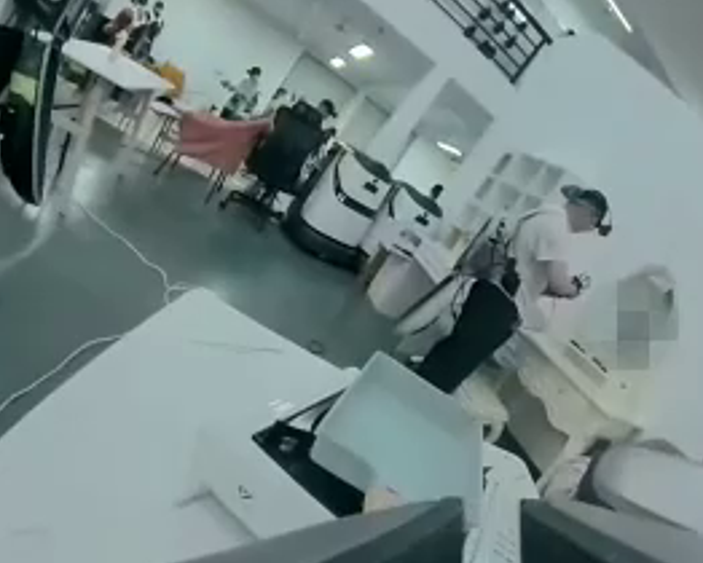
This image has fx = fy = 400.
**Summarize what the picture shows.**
A tilted, blurry view over a white surface with a pale open container shows a person in a cap and light shirt standing at a white piece of furniture, with chairs, white-and-black machines and other people in the background.

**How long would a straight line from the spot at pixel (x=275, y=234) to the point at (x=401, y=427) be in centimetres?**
326

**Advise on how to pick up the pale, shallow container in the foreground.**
Grip it firmly by its rim and keep it level as you lift, so that anything inside stays put.

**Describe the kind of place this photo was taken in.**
It is a bright indoor workspace with white walls, a dark grey floor, and several desks and chairs.

